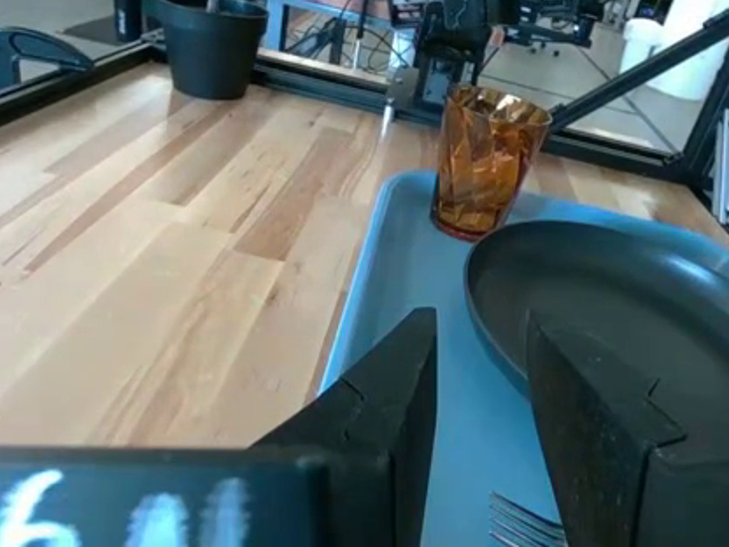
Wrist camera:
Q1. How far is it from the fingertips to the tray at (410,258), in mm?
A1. 344 mm

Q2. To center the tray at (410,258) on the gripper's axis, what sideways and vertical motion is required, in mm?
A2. left 32 mm / down 115 mm

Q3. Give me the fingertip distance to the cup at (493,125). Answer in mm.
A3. 356 mm

